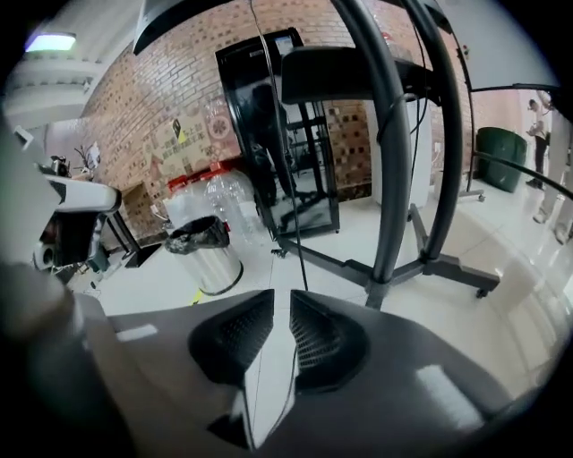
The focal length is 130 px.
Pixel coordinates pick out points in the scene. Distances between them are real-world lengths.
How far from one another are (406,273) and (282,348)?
1.330 feet

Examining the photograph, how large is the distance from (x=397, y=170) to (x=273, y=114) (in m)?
0.506

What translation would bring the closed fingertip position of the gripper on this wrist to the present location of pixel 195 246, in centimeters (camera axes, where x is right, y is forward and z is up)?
(-28.6, 28.5, -1.7)

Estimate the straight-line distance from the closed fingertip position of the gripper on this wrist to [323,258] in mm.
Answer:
346

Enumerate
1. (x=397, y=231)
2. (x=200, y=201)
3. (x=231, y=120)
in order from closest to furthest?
(x=397, y=231) → (x=231, y=120) → (x=200, y=201)

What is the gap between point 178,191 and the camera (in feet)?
1.893

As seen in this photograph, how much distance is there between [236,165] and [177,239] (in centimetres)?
49.7

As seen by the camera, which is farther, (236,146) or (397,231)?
(236,146)

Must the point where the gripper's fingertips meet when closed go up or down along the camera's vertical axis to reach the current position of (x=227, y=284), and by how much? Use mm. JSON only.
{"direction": "down", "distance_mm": 206}

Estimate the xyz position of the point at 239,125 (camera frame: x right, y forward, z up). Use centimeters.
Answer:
(-18.9, 46.7, 41.1)

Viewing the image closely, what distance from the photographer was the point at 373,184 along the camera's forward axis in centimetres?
83.1

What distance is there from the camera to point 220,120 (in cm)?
45.8

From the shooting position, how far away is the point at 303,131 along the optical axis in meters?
0.478

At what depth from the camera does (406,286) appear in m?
0.352

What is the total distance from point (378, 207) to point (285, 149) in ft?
2.426

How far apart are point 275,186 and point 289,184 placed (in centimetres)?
6.6

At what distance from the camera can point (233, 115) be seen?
44.0cm

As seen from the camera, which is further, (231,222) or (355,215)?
(355,215)

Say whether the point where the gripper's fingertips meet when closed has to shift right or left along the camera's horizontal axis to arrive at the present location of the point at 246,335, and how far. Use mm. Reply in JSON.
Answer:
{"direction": "left", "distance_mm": 19}

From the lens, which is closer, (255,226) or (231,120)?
(231,120)

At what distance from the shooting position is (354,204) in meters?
0.938

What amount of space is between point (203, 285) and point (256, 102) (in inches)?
31.33

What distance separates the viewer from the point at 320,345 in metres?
0.066

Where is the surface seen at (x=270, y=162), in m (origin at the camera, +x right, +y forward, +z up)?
(-0.062, 0.547, 0.270)

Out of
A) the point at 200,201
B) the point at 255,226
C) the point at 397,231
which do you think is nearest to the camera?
the point at 397,231

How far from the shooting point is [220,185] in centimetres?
55.4

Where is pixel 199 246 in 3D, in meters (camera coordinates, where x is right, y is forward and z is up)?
(-0.284, 0.399, -0.070)
